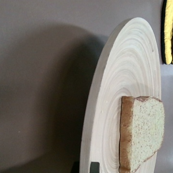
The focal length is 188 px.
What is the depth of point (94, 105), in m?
0.143
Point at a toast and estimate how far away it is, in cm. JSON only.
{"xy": [144, 131], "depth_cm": 29.0}
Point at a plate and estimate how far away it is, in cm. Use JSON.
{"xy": [129, 64], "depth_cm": 25.3}
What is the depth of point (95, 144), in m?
0.188
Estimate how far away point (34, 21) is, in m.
0.168
